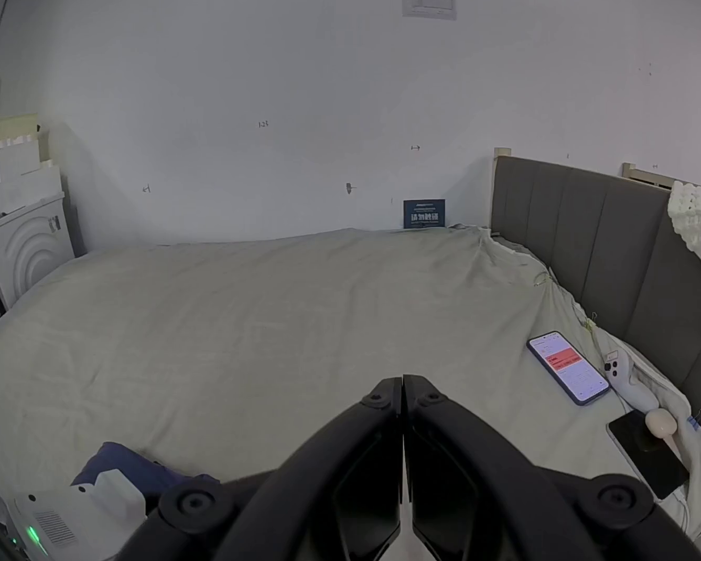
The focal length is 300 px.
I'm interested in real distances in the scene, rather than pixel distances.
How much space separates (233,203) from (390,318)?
93.0cm

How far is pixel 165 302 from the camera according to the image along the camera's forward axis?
0.731 meters

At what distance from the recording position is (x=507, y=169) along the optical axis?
2.910 feet

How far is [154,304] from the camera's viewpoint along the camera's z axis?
0.720 meters

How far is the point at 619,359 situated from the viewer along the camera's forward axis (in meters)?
0.322

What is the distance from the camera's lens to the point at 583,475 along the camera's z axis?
0.793 ft

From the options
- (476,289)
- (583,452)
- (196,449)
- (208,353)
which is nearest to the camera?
(583,452)

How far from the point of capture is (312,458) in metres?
0.065

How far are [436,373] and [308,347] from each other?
0.782 feet

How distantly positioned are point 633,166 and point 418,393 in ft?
5.812

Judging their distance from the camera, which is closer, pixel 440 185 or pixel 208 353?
pixel 208 353

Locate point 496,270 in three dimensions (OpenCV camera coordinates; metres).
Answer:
(0.383, -0.022, 0.722)

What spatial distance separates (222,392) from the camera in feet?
1.510

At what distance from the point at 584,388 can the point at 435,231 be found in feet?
2.772

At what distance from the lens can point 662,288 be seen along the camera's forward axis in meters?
0.291

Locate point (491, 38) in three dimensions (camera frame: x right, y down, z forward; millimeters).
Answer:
(531, -988, 838)

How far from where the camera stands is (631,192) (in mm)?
353

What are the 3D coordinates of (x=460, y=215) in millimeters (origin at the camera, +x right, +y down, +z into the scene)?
(465, -274, 1188)

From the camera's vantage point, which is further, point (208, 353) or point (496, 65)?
point (496, 65)

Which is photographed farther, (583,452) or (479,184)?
(479,184)

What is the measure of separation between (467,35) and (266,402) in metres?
1.361

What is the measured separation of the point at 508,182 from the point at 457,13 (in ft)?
2.459

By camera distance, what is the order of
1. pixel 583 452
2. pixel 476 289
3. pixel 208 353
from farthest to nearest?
pixel 476 289, pixel 208 353, pixel 583 452
